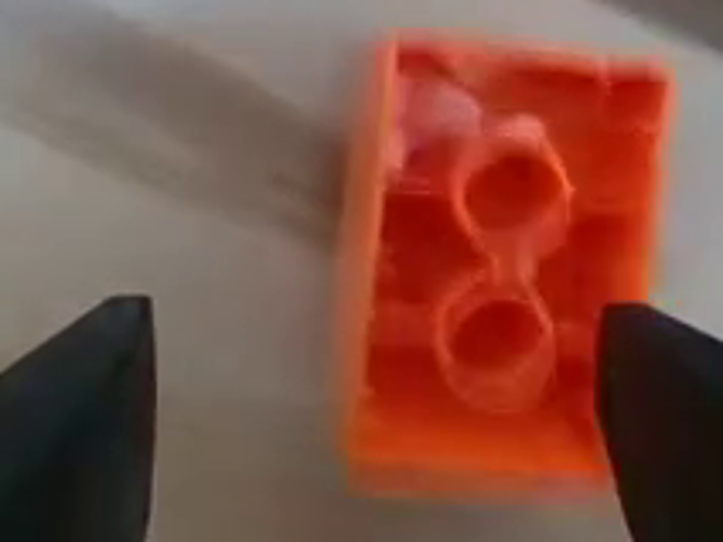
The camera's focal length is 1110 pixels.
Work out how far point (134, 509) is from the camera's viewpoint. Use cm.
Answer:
9.8 centimeters
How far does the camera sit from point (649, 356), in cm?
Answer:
9.6 centimeters
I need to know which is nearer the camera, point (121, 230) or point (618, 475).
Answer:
Point (618, 475)
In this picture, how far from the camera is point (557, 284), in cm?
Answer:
13.0 centimeters
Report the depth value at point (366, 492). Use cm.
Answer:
15.4 centimeters
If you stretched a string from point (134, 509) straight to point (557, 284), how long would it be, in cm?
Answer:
5.6 centimeters
